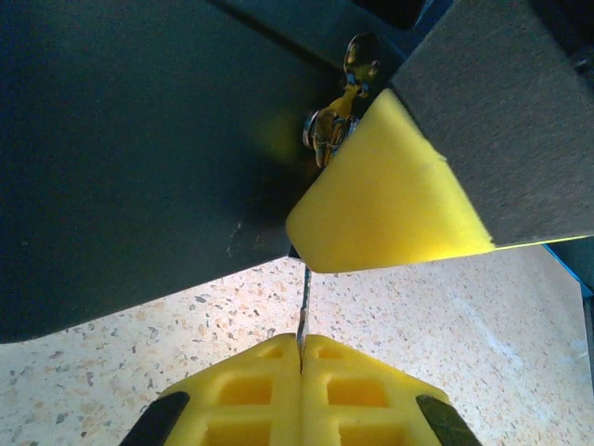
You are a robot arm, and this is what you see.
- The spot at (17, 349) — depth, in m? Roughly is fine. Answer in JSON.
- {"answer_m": 0.12}
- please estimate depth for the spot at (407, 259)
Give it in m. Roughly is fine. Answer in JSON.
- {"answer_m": 0.07}
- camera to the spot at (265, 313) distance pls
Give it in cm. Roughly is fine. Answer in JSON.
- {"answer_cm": 18}
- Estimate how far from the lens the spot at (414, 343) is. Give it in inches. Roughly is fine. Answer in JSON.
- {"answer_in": 9}
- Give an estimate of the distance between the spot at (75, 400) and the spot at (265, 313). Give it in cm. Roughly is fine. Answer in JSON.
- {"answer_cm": 9}
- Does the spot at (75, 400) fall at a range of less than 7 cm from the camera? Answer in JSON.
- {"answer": false}
